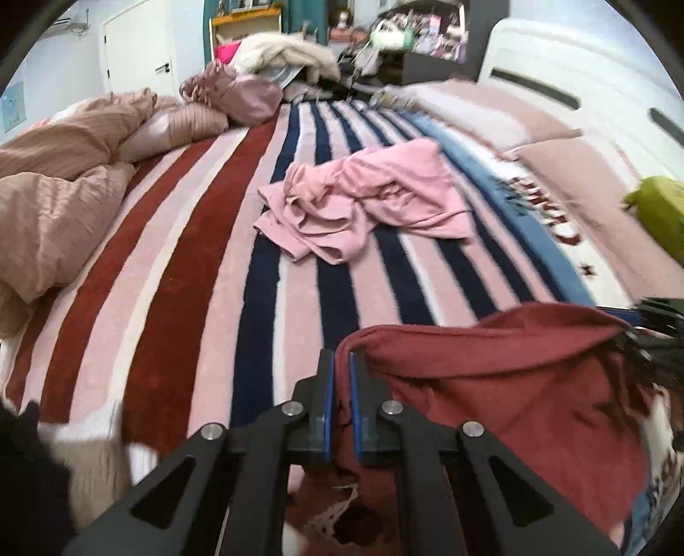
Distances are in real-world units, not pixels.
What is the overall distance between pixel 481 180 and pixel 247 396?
0.507 metres

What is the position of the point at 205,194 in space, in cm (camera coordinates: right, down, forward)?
(-21.5, -15.1, 35.5)

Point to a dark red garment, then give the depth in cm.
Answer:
[513,377], 13.1 cm

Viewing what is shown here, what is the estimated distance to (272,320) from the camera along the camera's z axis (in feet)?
0.708

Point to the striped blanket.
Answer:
(205, 265)

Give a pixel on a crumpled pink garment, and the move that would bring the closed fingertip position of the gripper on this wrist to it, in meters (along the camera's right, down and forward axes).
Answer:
(364,201), offset (0.027, -0.139, 0.163)

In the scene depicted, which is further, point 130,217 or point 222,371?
point 130,217

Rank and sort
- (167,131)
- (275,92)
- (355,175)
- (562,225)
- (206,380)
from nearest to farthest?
(206,380) → (355,175) → (562,225) → (167,131) → (275,92)

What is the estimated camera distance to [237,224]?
30.2 cm

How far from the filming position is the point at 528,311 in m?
0.150

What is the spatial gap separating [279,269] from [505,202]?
386 millimetres

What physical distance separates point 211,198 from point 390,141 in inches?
16.05

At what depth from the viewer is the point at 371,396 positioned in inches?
2.94

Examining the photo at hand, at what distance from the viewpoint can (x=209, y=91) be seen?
468 mm

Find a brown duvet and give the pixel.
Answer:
(64, 171)

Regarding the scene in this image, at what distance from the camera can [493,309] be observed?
0.749ft

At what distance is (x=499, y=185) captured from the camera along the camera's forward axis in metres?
0.409

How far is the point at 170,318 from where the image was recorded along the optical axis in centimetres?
20.9

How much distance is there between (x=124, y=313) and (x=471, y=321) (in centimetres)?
34.9

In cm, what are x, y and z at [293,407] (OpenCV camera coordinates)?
(-1.3, 3.3, 6.8)

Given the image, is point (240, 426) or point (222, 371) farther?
point (222, 371)

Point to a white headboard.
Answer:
(577, 56)
